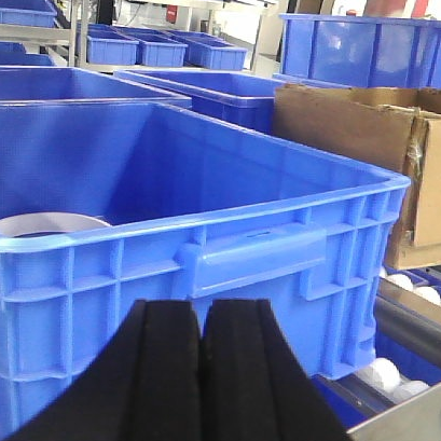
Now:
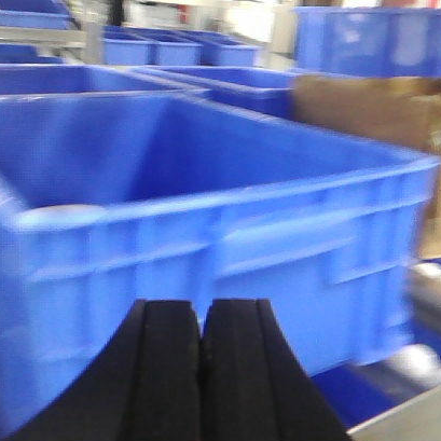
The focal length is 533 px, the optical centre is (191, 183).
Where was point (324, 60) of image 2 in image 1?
[307, 66]
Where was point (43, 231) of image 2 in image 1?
[17, 254]
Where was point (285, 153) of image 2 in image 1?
[264, 166]
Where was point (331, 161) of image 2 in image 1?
[309, 176]
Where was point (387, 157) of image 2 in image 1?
[361, 177]
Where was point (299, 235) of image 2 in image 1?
[272, 255]
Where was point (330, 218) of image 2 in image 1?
[303, 238]
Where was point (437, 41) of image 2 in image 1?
[418, 52]
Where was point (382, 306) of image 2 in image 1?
[354, 321]
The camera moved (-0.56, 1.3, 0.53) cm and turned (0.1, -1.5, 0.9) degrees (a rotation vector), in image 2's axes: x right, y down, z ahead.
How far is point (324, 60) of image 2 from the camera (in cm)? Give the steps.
Match in image 1: (307, 66)
Lens distortion: small
Corrected for the turn = (307, 66) rotated by (-0.1, 1.5, -0.9) degrees = (320, 64)
Parallax in x = 320 - 324 = -4 px, too small to triangulate
Depth ≈ 139.9 cm
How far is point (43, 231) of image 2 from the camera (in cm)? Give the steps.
Match in image 1: (17, 254)
Lens distortion: small
Corrected for the turn = (17, 254) rotated by (-0.1, 1.5, -0.9) degrees = (33, 257)
Parallax in y = 257 - 231 = 26 px
Pixels from centre = 257 - 183 = 74 px
Depth = (focal length × move down - pixels from centre × move ahead) / parallax = (533 × 1.3 - 74 × 0.53) / 26 = (692.9 - 39.22) / 26 = 653.68 / 26 = 25.1 cm
